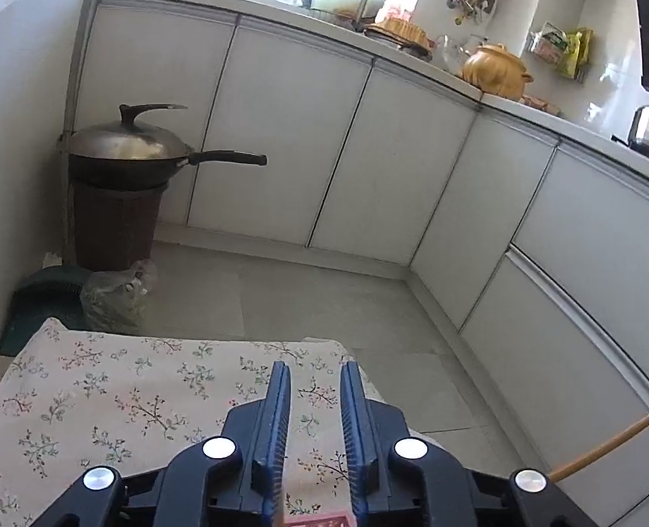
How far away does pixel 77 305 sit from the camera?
0.698m

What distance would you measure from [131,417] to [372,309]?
976 millimetres

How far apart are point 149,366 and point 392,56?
3.329 ft

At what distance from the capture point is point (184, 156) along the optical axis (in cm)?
79.0

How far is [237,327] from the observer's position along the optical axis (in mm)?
976

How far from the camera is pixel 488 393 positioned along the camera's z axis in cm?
99.8

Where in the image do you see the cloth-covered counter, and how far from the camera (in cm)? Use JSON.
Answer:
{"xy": [97, 404], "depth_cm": 35.6}

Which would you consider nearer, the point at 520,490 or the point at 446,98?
the point at 520,490

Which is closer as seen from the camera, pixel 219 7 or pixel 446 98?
pixel 219 7

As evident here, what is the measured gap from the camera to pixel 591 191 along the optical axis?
2.448 feet

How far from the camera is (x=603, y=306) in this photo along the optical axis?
684 mm

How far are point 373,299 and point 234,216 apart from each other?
53.9 cm

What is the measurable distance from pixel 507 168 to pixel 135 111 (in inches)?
39.19

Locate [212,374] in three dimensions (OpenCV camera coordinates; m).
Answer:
(-0.140, 0.137, 0.457)

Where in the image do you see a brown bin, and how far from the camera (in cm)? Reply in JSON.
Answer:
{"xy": [122, 182], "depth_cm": 74.5}

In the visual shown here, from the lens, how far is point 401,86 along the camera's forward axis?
3.518 ft

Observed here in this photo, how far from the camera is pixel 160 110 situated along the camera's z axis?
3.078 feet

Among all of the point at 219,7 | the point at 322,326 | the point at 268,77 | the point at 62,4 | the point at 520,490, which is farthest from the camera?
the point at 322,326

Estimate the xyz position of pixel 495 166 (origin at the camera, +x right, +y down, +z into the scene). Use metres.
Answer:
(0.514, -0.295, 1.070)
